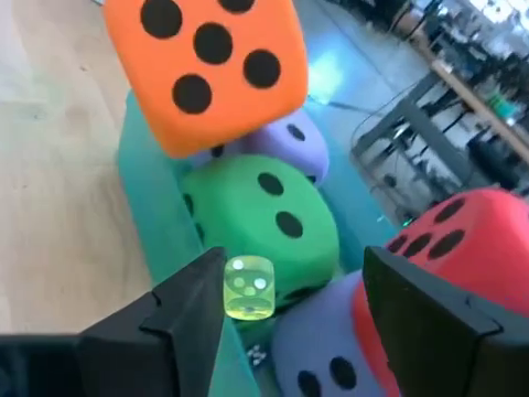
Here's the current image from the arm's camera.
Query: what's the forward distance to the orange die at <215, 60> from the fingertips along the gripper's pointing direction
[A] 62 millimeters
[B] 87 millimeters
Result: A
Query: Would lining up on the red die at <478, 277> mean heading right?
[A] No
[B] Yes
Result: B
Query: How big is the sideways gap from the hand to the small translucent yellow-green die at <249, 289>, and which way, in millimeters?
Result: Left 13 millimeters
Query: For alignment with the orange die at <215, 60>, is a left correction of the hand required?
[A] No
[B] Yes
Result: B
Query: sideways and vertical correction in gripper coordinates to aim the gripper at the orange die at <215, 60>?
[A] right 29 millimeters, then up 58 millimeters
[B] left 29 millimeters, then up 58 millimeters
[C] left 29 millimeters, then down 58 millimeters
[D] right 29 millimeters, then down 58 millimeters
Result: B
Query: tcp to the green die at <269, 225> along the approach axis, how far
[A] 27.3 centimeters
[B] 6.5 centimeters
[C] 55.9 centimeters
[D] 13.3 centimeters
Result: B
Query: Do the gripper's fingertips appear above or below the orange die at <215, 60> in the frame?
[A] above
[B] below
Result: B
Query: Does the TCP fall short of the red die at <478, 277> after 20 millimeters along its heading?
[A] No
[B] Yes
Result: A
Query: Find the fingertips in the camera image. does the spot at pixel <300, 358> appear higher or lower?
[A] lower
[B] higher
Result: A
